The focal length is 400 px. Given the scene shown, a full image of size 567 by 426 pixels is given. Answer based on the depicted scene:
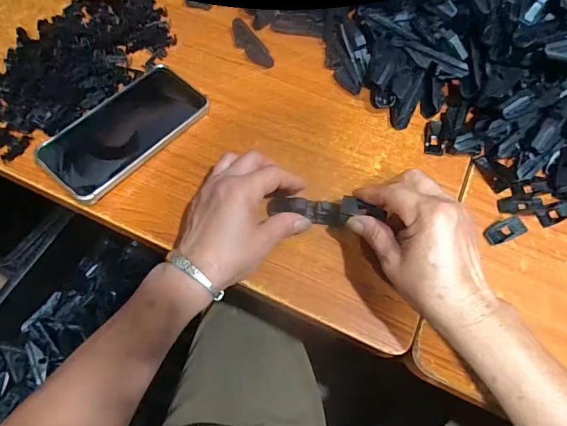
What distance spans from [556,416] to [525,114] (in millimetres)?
282

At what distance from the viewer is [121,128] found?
2.525 feet

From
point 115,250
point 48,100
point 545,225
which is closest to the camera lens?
point 545,225

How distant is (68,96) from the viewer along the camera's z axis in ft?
1.425

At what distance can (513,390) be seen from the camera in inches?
10.29

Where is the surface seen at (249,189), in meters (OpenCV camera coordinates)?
(-0.027, -0.019, 0.325)

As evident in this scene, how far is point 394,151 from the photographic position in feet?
1.402

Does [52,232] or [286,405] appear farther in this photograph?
[52,232]

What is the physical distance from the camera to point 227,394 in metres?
0.435

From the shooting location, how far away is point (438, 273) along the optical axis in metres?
0.284

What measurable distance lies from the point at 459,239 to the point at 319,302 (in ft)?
0.429

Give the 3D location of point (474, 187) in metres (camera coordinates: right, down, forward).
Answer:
(0.193, -0.026, 0.408)

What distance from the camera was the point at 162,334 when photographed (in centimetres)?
29.4

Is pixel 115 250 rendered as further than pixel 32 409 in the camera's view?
Yes

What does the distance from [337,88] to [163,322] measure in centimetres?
31.5

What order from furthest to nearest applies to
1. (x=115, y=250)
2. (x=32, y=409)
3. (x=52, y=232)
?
(x=115, y=250), (x=52, y=232), (x=32, y=409)

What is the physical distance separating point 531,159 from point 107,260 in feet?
2.316

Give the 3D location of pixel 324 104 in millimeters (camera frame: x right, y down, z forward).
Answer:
(46, -122, 454)

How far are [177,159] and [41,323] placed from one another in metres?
0.458

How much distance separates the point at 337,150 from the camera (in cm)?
42.9

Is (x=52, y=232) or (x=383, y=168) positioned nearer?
(x=383, y=168)

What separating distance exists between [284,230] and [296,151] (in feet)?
0.366

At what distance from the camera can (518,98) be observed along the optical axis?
0.388 meters
